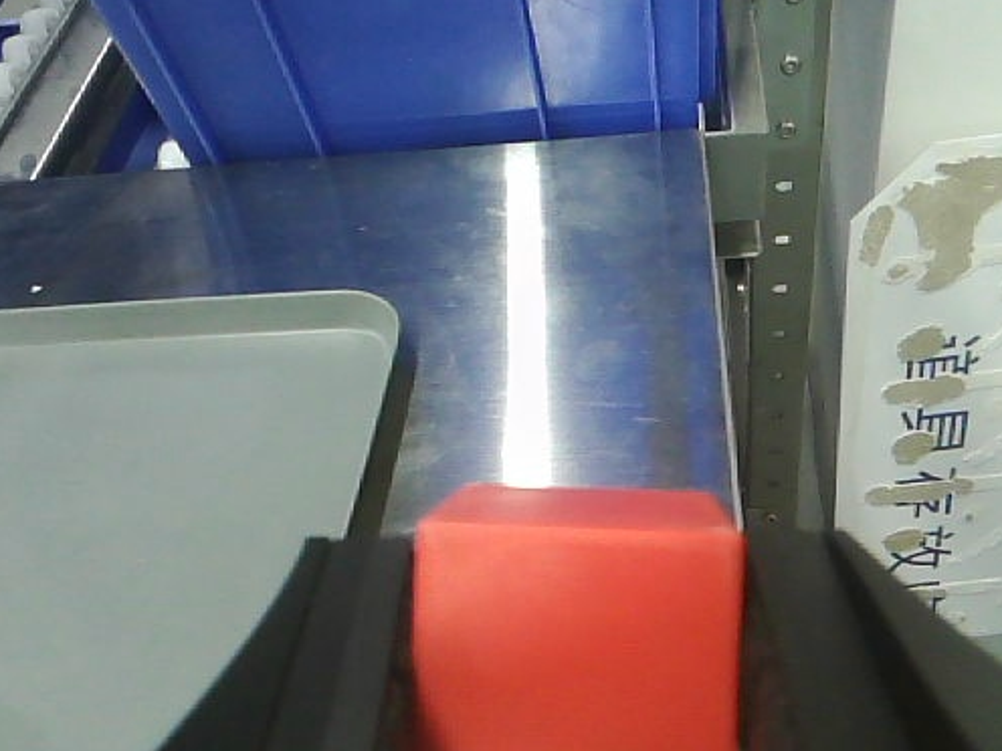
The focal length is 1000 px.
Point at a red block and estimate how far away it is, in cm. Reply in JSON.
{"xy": [576, 612], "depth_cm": 9.7}
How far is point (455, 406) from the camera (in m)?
0.423
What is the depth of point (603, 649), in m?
0.098
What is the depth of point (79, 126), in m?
0.689
